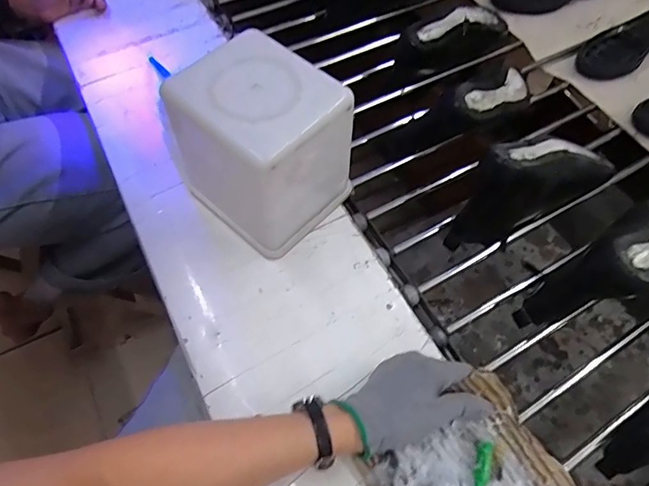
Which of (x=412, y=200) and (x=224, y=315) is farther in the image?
(x=412, y=200)

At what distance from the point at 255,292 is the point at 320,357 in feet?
0.33

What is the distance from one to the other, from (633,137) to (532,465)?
20.60 inches

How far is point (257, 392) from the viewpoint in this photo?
44.8 cm

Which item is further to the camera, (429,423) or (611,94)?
(611,94)

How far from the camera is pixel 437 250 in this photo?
2.377 ft

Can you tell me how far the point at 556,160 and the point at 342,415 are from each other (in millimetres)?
395

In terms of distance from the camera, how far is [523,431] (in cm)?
41.1

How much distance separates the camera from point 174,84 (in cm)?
44.0

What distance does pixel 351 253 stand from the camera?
52.3cm

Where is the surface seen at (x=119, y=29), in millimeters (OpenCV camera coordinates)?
(-314, -328, 703)

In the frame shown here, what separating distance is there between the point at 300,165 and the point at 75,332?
3.527 ft

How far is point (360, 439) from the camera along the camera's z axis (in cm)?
37.6

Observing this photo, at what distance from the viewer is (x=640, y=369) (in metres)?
0.66

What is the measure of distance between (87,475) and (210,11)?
70.4 centimetres

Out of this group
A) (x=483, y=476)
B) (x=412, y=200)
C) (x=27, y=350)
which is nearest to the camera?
(x=483, y=476)

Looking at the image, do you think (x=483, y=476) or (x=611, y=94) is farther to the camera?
(x=611, y=94)

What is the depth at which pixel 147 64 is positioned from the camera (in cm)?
67.0

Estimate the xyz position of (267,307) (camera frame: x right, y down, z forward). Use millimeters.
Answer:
(-61, 69, 490)

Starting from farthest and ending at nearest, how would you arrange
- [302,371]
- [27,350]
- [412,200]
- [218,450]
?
[27,350], [412,200], [302,371], [218,450]

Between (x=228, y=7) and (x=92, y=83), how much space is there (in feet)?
0.96

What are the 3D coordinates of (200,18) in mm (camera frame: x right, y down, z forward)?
(-199, -360, 737)

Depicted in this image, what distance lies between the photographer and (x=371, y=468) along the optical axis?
0.41 metres
